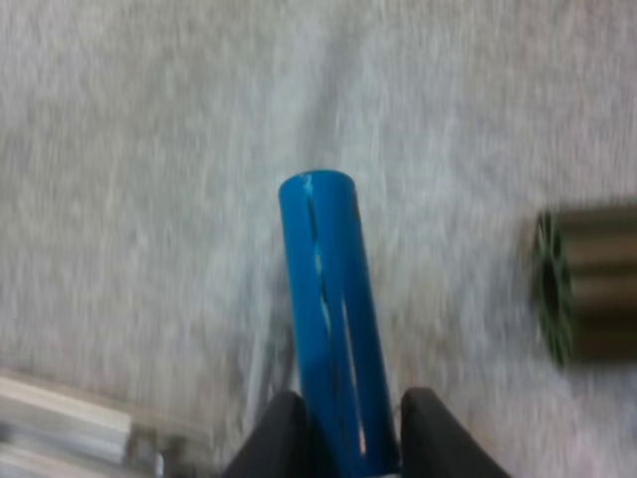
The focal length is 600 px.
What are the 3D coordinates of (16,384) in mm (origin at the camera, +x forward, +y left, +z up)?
(158, 81, -35)

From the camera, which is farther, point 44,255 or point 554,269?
point 44,255

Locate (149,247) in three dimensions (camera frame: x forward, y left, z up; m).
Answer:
(0.182, 0.054, 0.001)

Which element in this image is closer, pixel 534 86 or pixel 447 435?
pixel 447 435

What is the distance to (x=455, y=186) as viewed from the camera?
17.0 centimetres

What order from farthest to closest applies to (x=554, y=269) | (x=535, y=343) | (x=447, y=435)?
(x=535, y=343) → (x=554, y=269) → (x=447, y=435)

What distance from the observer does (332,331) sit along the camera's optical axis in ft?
0.34

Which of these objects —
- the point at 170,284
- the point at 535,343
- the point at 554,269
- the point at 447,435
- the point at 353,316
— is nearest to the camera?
the point at 447,435

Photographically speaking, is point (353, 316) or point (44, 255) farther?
point (44, 255)

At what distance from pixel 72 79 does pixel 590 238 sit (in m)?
0.17

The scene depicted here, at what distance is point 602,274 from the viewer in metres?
0.12

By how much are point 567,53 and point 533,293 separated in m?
0.07

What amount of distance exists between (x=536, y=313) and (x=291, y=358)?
6.6cm

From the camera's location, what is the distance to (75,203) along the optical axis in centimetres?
19.0

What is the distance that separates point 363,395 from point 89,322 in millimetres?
109

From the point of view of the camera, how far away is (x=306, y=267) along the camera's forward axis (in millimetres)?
109

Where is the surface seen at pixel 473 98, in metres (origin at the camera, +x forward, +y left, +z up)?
(0.175, -0.041, 0.044)

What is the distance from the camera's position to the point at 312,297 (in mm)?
107

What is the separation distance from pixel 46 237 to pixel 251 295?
0.07 meters

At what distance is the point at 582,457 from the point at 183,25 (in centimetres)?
17.3

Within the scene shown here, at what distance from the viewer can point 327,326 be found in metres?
0.11

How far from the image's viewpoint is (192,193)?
0.603ft

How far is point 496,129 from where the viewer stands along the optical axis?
6.76 inches
